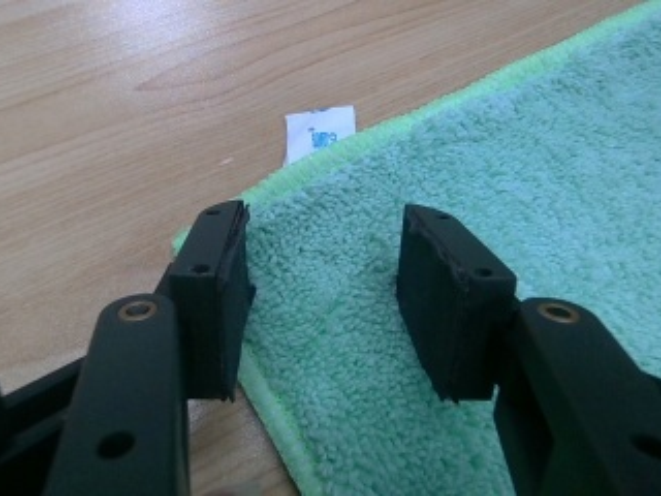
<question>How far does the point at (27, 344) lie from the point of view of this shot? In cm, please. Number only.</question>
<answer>9.6</answer>
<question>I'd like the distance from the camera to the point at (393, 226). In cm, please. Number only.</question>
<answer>10.9</answer>
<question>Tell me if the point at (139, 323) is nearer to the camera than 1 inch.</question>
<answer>No.</answer>
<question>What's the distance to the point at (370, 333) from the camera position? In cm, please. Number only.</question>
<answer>9.7</answer>
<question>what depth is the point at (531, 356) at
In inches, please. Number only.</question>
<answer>2.6</answer>
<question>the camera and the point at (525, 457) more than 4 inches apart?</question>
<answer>No.</answer>
